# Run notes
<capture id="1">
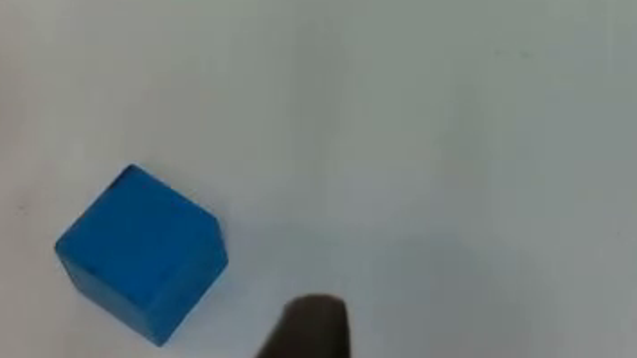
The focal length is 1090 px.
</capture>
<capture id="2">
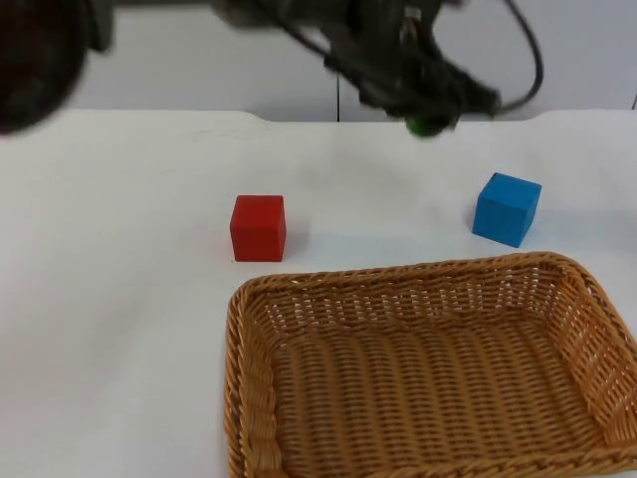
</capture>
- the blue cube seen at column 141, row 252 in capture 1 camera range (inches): 18.4
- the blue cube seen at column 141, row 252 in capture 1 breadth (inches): 2.6
